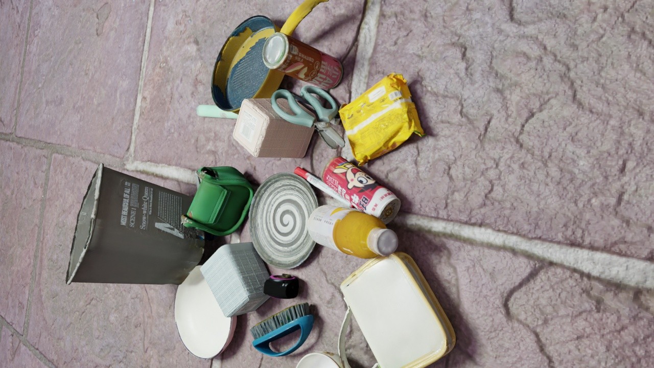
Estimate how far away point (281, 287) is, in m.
0.817
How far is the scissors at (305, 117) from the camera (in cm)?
77.4
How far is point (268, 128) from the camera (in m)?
0.785
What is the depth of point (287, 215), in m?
0.856
